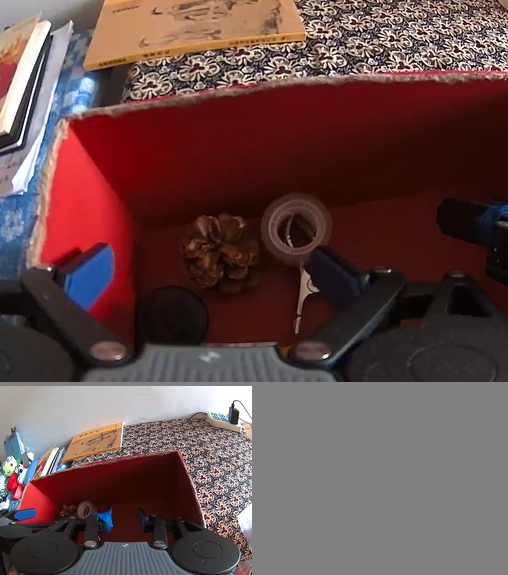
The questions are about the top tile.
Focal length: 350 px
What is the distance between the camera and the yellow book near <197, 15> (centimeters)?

The yellow book near <197, 15> appears at a camera distance of 37.9 cm.

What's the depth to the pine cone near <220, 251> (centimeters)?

The camera sees the pine cone near <220, 251> at a depth of 19.3 cm.

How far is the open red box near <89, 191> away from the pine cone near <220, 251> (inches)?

The distance of the open red box near <89, 191> from the pine cone near <220, 251> is about 3.1 in.

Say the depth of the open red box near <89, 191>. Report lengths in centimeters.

Seen from the camera, the open red box near <89, 191> lies at a depth of 16.7 cm.

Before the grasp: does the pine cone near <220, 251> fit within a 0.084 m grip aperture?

yes

